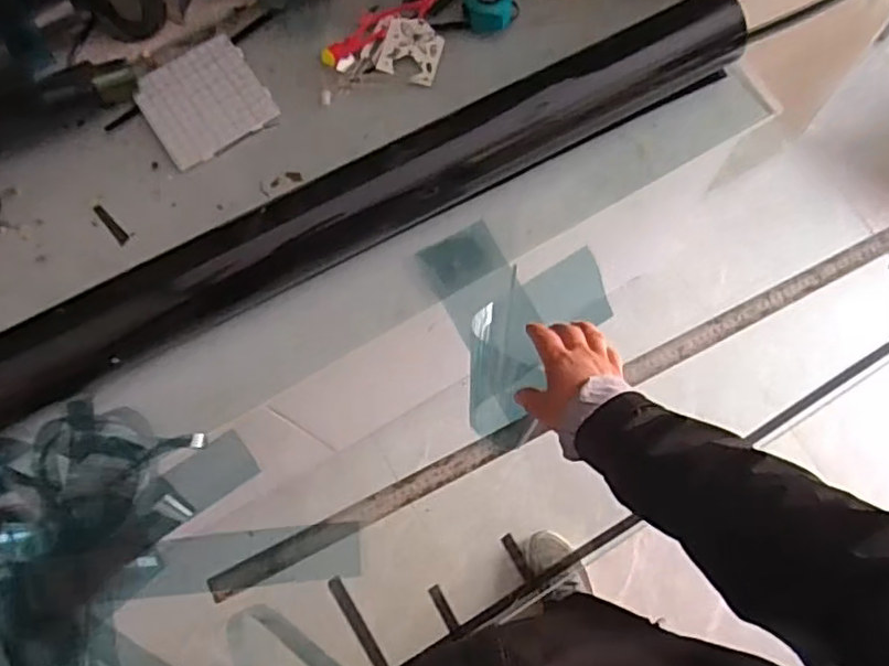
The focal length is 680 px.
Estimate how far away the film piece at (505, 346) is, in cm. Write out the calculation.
Opposite edges: (461, 230), (524, 419)
Actual size ≈ 23.9 cm
Apparent size = √((524 − 461)² + (419 − 230)²) = 199 px
Depth = focal length × actual size / apparent size = 680 × 23.9 / 199 = 81.7 cm
